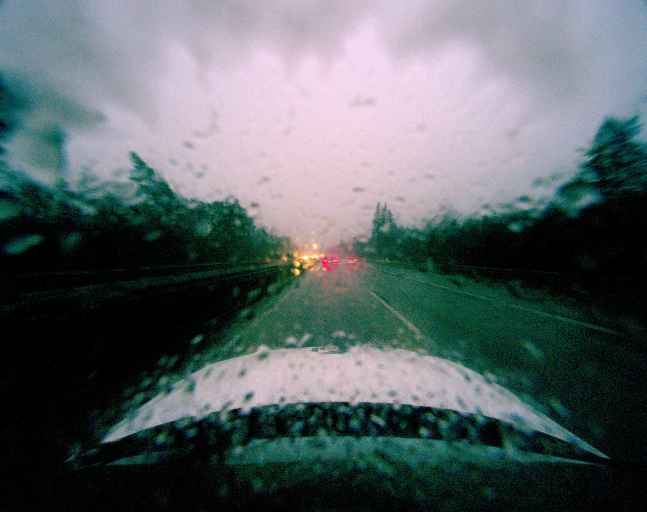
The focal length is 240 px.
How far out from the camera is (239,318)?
612cm

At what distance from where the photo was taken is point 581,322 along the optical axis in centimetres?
540

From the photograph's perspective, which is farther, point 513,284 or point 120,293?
point 513,284

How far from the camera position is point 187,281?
7628 millimetres

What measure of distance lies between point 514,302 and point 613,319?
204cm

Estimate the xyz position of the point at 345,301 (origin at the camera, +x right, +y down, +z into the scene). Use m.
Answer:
(0.59, 1.56, 8.09)

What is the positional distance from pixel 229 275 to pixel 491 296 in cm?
1009

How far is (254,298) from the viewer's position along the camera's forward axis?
8671 millimetres

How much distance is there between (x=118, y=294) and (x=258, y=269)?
9361 millimetres

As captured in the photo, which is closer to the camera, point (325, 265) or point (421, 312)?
point (421, 312)

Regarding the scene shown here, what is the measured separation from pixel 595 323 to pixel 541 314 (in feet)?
3.46

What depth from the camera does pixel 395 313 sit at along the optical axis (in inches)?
256

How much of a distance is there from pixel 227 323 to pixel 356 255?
36.7 m

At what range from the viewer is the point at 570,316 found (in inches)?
227

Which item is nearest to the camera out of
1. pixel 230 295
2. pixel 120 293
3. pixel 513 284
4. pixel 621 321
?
pixel 120 293

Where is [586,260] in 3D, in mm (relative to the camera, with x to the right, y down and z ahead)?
(21401, 500, 20012)

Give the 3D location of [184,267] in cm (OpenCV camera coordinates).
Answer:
(-386, 35, 649)

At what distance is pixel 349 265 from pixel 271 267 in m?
25.8

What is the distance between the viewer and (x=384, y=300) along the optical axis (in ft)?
26.7

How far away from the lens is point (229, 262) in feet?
31.2

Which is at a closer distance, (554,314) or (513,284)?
(554,314)

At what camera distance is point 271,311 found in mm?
6809

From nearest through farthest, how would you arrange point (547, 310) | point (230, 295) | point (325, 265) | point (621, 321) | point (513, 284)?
point (621, 321) < point (547, 310) < point (230, 295) < point (513, 284) < point (325, 265)
